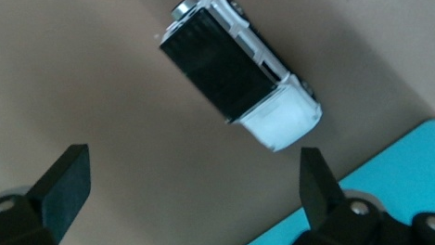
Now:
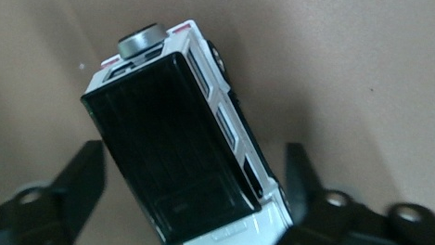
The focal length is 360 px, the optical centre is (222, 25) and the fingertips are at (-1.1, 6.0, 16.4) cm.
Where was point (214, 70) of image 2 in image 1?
[233, 14]
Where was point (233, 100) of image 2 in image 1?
[253, 29]
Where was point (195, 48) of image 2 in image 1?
[216, 4]
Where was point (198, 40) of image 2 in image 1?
out of view
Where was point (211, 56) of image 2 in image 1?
[230, 6]
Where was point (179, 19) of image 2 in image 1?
out of view
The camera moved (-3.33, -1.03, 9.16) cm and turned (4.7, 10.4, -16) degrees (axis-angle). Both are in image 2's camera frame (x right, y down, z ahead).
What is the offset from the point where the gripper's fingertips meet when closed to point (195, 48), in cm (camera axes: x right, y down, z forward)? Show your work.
Match in image 1: (216, 4)
Lens distortion: small
Corrected for the turn = (216, 4) rotated by (-4.7, -10.4, 16) degrees = (153, 23)
Disparity in x = 153 - 195 = -42 px
Pixels from centre = 153 - 222 = -69 px
Depth = (focal length * move right - pixels from centre * move ahead) / disparity = (360 * (-3.33) - (-69) * 9.16) / (-42) = (-1198.8 - (-632.04)) / (-42) = -566.76 / (-42) = 13.5 cm
Right of the camera = (x - centre x) * depth / focal length = (195 - 222) * 13.5 / 360 = -1.0 cm
Down from the camera = (y - centre y) * depth / focal length = (48 - 25) * 13.5 / 360 = 0.9 cm
Offset = (right, down, depth) - fingertips = (-1.0, 0.9, 13.5) - (-1.1, 6.0, 16.4) = (0.1, -5.1, -2.9) cm
Between the fingers? no
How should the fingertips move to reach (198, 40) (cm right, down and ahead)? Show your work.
Match in image 1: out of view, so can't triangulate
Depth by eye ~ 16.5 cm
Right of the camera = (x - centre x) * depth / focal length = (198 - 222) * 16.5 / 360 = -1.1 cm
Down from the camera = (y - centre y) * depth / focal length = (40 - 25) * 16.5 / 360 = 0.7 cm
Offset = (right, down, depth) - fingertips = (-1.1, 0.7, 16.5) - (-1.1, 6.0, 16.4) = (0.0, -5.3, 0.1) cm
Between the fingers? no
